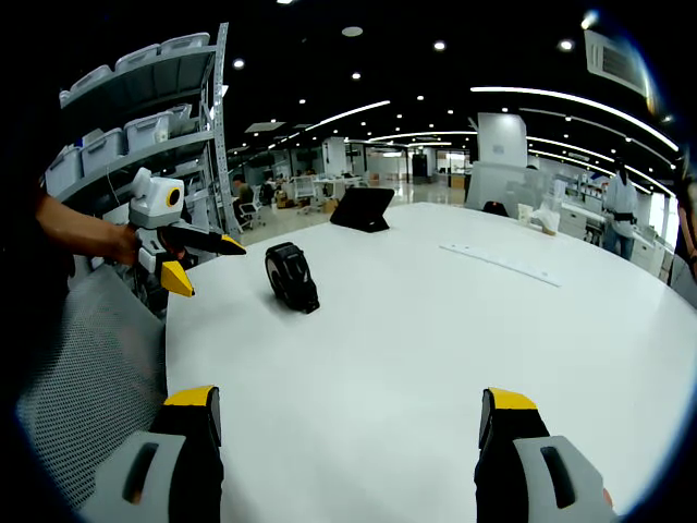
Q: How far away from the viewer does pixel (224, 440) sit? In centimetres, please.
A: 14.0 centimetres
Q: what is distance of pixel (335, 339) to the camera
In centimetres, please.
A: 26.1 centimetres
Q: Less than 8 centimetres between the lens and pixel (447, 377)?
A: Nope
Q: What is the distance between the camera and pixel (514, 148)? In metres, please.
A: 3.370 metres
